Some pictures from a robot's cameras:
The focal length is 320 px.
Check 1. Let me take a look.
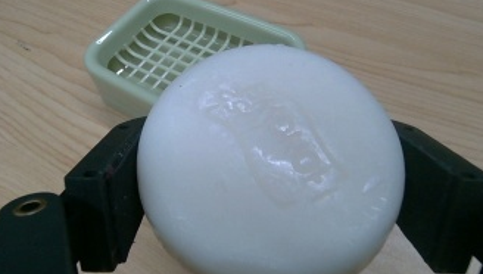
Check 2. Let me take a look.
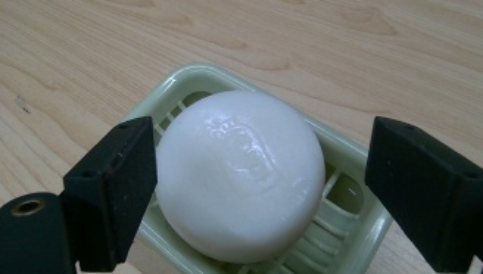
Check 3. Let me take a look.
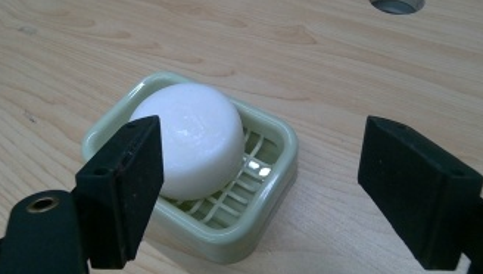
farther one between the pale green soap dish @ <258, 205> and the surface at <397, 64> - the surface at <397, 64>
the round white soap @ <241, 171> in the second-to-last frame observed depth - 113 millimeters
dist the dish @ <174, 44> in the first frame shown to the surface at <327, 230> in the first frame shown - 185 millimeters
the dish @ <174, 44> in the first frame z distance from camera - 219 millimeters
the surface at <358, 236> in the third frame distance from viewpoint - 185 millimeters
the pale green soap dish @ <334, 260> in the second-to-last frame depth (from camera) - 126 millimeters
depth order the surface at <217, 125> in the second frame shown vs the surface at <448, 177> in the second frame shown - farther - the surface at <217, 125> in the second frame shown
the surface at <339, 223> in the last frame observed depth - 190 millimeters
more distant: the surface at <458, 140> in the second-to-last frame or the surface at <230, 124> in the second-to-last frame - the surface at <458, 140> in the second-to-last frame
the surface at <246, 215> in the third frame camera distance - 163 millimeters
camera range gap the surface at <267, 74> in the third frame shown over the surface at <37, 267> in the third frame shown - 210 millimeters
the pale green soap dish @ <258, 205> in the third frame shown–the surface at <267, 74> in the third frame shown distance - 128 millimeters
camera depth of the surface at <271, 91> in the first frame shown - 77 millimeters
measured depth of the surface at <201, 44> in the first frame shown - 219 millimeters
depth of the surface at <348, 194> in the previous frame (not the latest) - 146 millimeters
